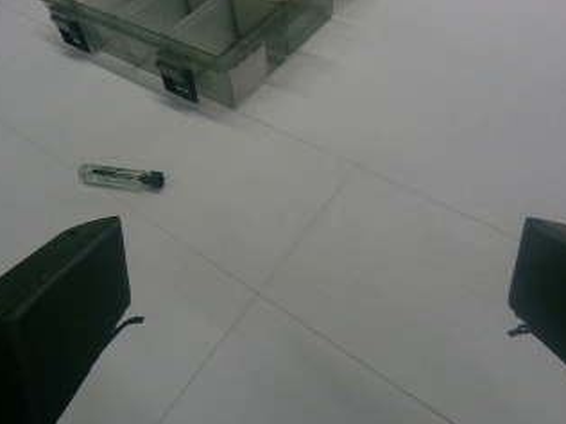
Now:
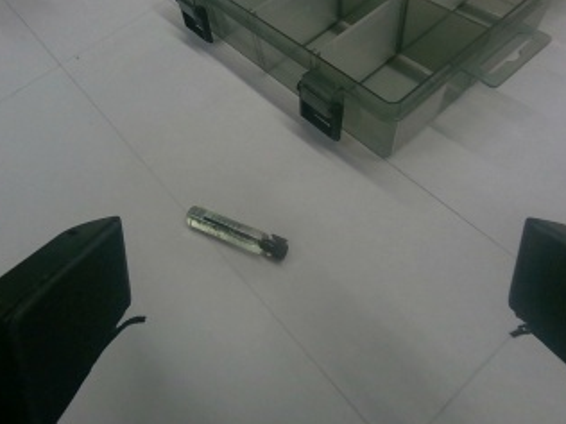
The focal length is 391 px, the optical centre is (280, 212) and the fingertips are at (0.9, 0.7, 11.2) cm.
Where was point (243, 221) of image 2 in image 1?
[125, 166]
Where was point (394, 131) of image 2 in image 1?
[230, 80]
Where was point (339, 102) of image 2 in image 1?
[188, 69]
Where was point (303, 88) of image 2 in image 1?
[161, 65]
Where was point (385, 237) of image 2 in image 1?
[239, 158]
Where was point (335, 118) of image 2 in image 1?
[189, 83]
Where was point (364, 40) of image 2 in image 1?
[205, 26]
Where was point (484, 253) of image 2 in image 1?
[310, 155]
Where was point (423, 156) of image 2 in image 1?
[261, 103]
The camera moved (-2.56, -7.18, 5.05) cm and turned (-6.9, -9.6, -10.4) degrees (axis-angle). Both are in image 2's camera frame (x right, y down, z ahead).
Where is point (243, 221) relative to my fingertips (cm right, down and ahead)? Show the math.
In image 1: (125, 166)
Lens distortion: small
Corrected for the turn = (125, 166) rotated by (6.9, 9.6, 10.4) degrees = (208, 100)
Parallax in y = 100 − 221 = -121 px
Pixels from centre = 100 − 212 = -112 px
Depth = (focal length × move down − pixels from centre × move ahead) ÷ parallax = (391 × (-7.18) − (-112) × 5.05) ÷ (-121) = (-2807.38 − (-565.6)) ÷ (-121) = -2241.78 ÷ (-121) = 18.5 cm
Right of the camera = (x − centre x) × depth ÷ focal length = (243 − 280) × 18.5 ÷ 391 = -1.8 cm
Down from the camera = (y − centre y) × depth ÷ focal length = (221 − 212) × 18.5 ÷ 391 = 0.4 cm
From the fingertips = (right, down, depth) − fingertips = (-1.8, 0.4, 18.5) − (0.9, 0.7, 11.2) = (-2.7, -0.3, 7.3) cm
Would closing now pinch that exact spot? no
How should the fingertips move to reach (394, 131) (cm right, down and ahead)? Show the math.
In image 1: (230, 80)
Lens distortion: small
Corrected for the turn = (230, 80) rotated by (6.9, 9.6, 10.4) degrees = (325, 24)
Parallax in y = 24 − 131 = -107 px
Pixels from centre = 24 − 212 = -188 px
Depth = (focal length × move down − pixels from centre × move ahead) ÷ parallax = (391 × (-7.18) − (-188) × 5.05) ÷ (-107) = (-2807.38 − (-949.4)) ÷ (-107) = -1857.98 ÷ (-107) = 17.4 cm
Right of the camera = (x − centre x) × depth ÷ focal length = (394 − 280) × 17.4 ÷ 391 = 5.1 cm
Down from the camera = (y − centre y) × depth ÷ focal length = (131 − 212) × 17.4 ÷ 391 = -3.6 cm
From the fingertips = (right, down, depth) − fingertips = (5.1, -3.6, 17.4) − (0.9, 0.7, 11.2) = (4.2, -4.3, 6.2) cm
Would closing now pinch that exact spot? no
